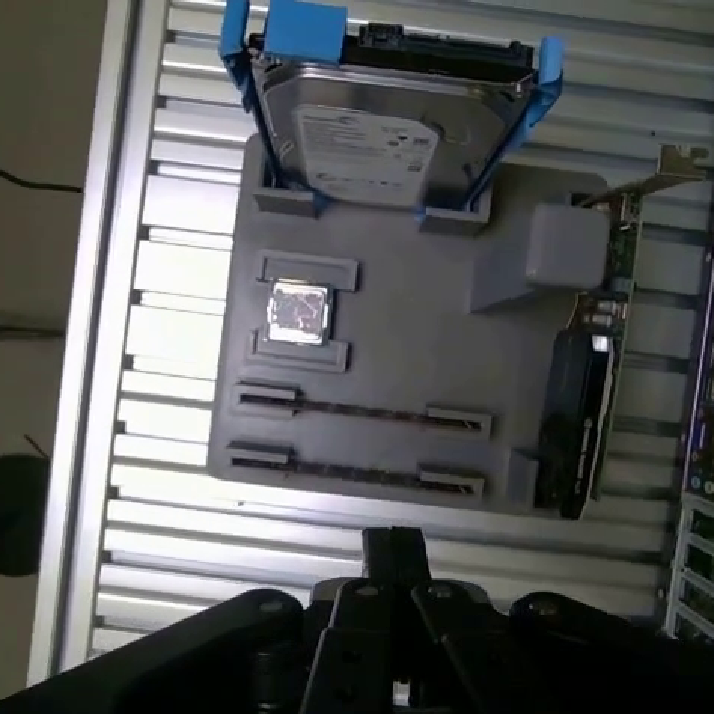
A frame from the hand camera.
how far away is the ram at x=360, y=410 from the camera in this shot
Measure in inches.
The camera is 13.8 inches from the ram at x=360, y=410.
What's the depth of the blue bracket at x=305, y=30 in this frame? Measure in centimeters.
That's 19.7 centimeters.
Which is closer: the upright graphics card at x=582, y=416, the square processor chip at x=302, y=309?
The upright graphics card is nearer the lens.
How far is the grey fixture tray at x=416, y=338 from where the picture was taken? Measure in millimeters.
It's 351 millimeters away.
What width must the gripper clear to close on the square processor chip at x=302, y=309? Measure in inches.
Around 1.4 inches, I'd say.
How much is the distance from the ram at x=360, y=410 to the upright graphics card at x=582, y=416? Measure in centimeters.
Roughly 12.5 centimeters.
